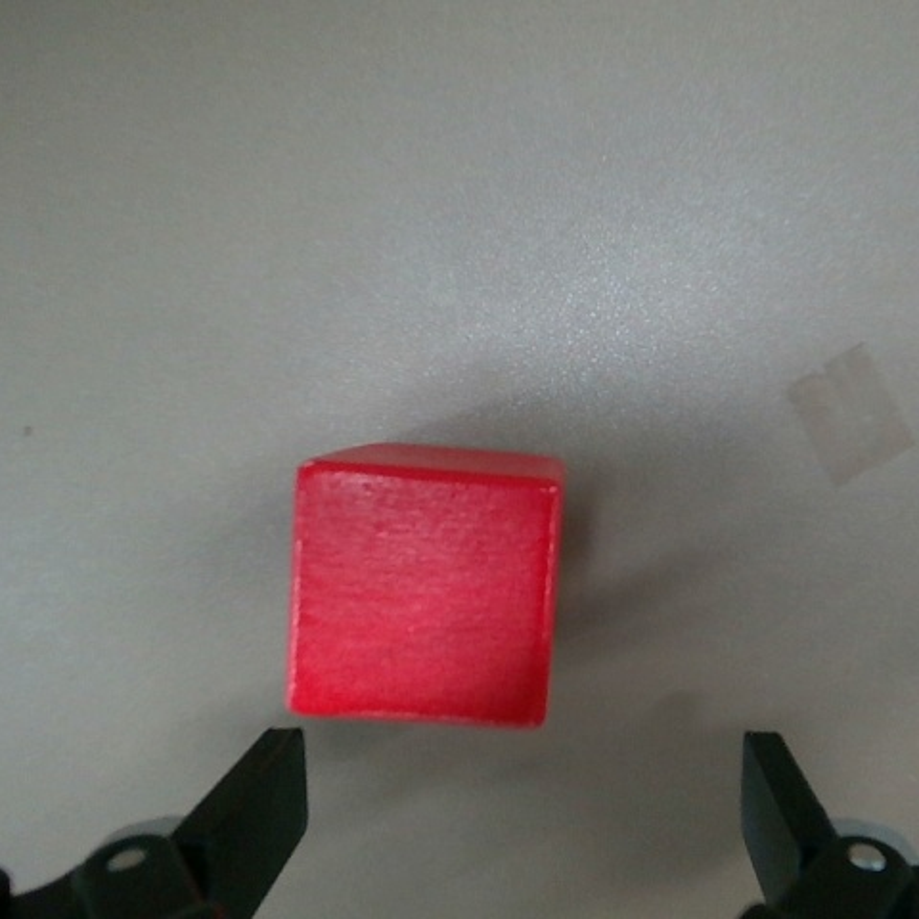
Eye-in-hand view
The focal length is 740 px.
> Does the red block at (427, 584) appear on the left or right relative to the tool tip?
left
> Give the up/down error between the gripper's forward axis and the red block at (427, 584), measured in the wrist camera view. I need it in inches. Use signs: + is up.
+1.7
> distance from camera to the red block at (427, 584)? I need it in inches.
5.5
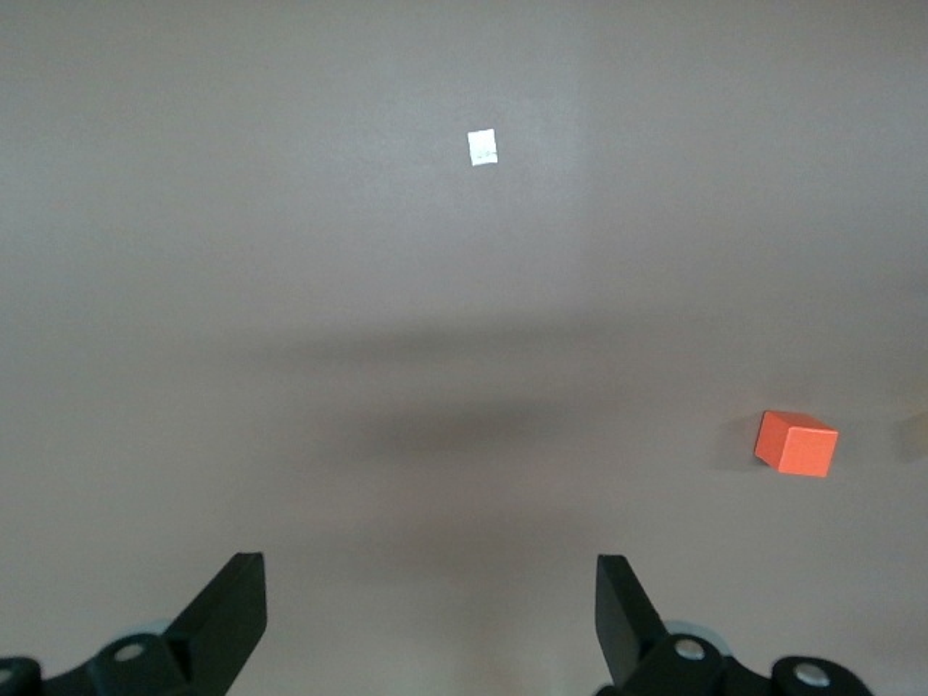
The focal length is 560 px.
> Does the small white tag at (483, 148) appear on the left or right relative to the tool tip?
right
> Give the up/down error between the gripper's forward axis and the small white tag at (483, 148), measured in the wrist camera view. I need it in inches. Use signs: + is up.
+8.7
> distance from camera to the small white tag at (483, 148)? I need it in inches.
20.4
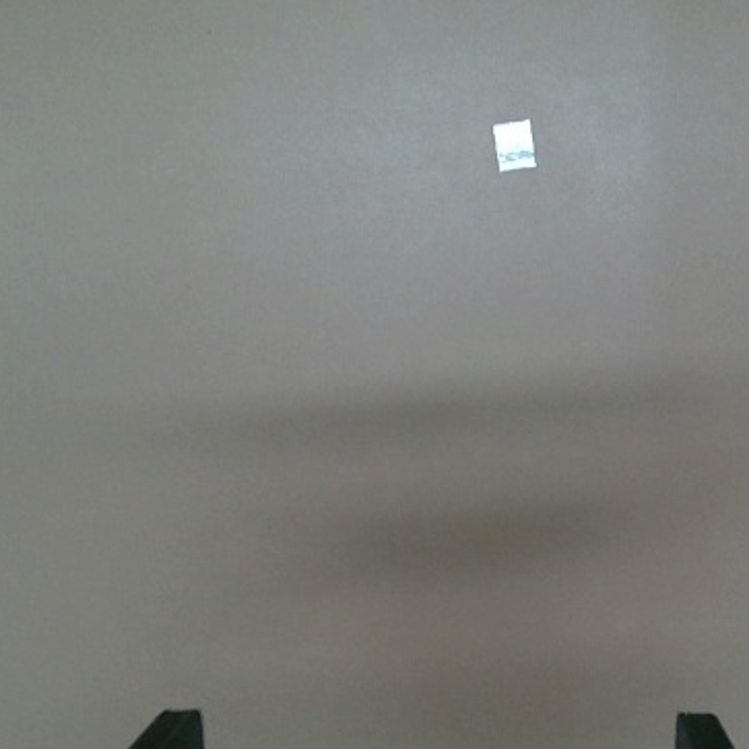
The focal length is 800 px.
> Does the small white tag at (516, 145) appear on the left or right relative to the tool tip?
right
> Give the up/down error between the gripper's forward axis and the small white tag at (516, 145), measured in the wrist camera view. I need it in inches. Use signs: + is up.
+8.4
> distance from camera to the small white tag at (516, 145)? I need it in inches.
20.5
